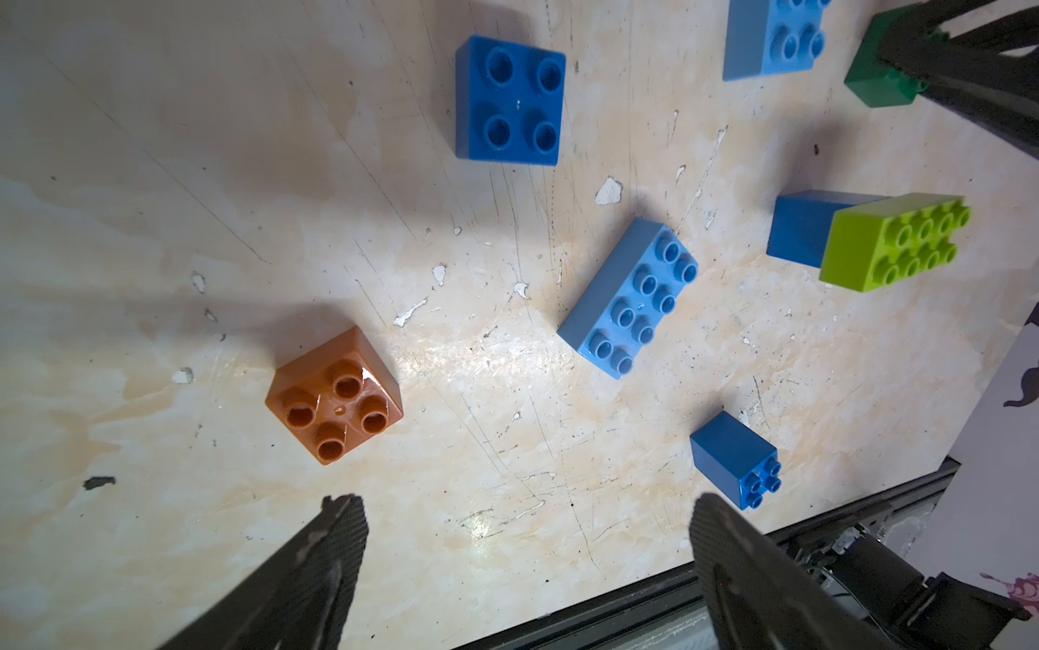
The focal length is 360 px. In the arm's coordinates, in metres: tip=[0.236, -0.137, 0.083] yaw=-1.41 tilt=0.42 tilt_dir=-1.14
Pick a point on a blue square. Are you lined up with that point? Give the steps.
Blue square: at (510, 77)
Going straight down, the gripper lands at: (457, 378)
Gap right in the image ≈ 0.017 m
Gap up in the image ≈ 0.104 m
Image right, in the arm's axes = (cos(yaw), sin(yaw)) = (cos(-1.41), sin(-1.41)) = (0.160, -0.987)
Image up, in the arm's axes = (-sin(yaw), cos(yaw)) = (0.987, 0.160)
Move = gap right × image right + gap up × image up = 0.017 × (0.160, -0.987) + 0.104 × (0.987, 0.160) = (0.105, 0.000) m
New position = tip + move = (0.236, -0.137) + (0.105, 0.000) = (0.341, -0.137) m
Length of the move = √(0.105² + 0.000²) = 0.105 m
Lined up (within 0.02 m)? 0.105 ≥ 0.02, so no
